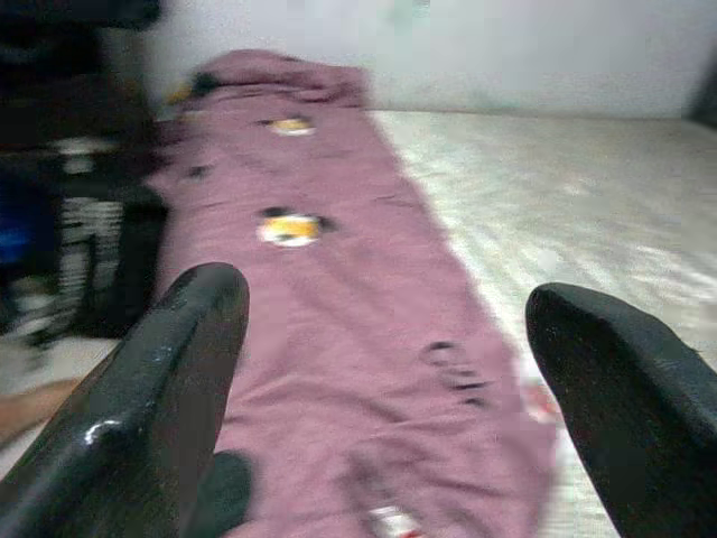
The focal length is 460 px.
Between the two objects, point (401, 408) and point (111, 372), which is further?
point (401, 408)

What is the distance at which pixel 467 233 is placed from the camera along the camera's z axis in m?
0.85

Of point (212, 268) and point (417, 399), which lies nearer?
point (212, 268)

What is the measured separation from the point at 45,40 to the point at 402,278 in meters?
0.78

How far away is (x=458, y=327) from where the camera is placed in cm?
58.1

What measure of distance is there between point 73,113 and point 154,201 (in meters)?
0.22

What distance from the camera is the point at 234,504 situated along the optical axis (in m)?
0.38

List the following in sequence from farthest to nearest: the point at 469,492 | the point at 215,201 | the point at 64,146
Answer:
the point at 64,146 > the point at 215,201 > the point at 469,492

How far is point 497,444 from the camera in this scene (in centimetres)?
40.2

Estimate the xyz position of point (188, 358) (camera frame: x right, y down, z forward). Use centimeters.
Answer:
(-2.6, 1.4, 6.9)

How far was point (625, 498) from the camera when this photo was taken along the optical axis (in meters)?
0.07

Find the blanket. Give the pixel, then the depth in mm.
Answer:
(337, 281), 653 mm

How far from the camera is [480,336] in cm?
56.8

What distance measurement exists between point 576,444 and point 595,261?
2.709 feet

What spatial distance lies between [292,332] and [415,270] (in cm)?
22.0

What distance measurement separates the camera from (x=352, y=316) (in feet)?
1.94

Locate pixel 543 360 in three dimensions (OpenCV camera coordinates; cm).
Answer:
(3.8, 1.9, 9.6)

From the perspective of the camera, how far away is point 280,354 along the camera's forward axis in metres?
0.52
